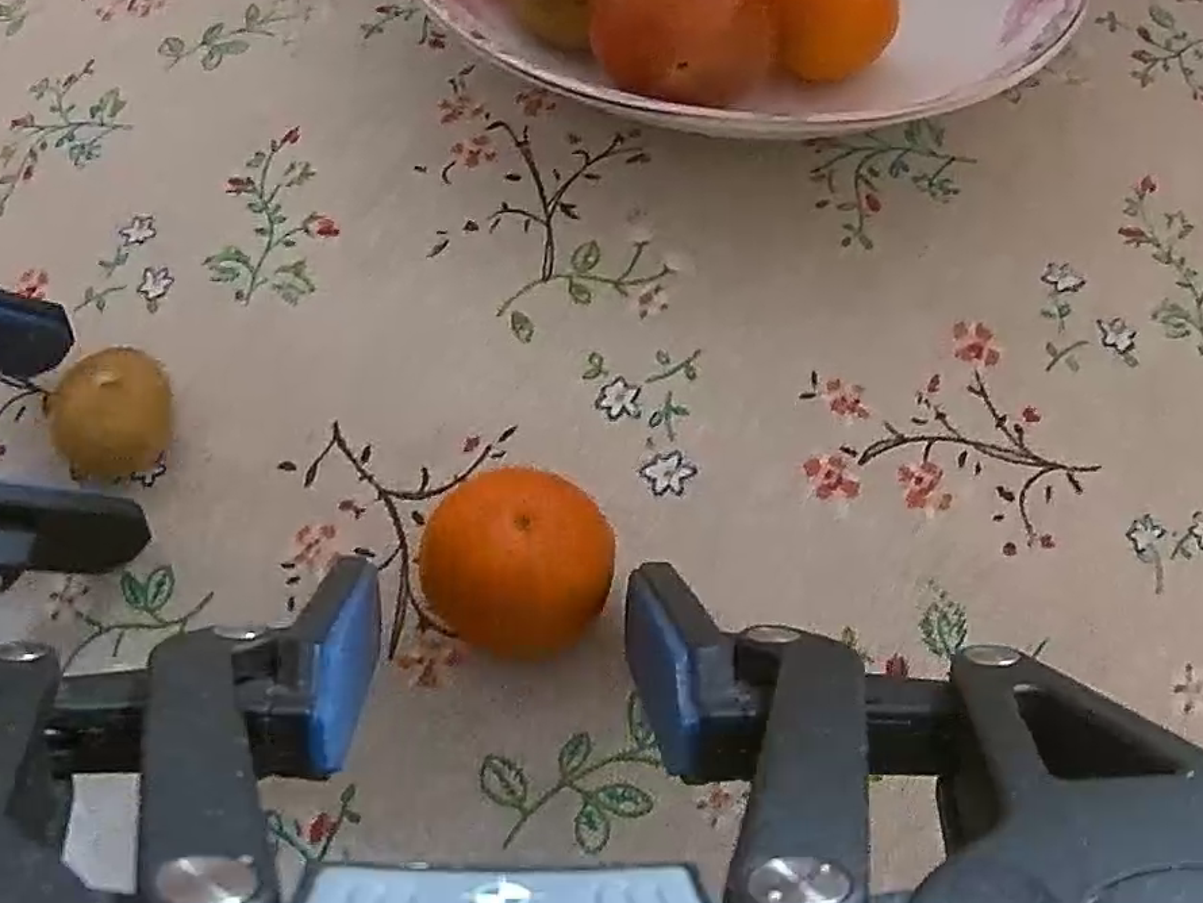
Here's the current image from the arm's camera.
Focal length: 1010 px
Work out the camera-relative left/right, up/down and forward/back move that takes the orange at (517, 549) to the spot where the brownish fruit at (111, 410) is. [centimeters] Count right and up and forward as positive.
[-7.5, 1.7, 4.1]
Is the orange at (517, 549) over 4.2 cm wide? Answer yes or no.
no
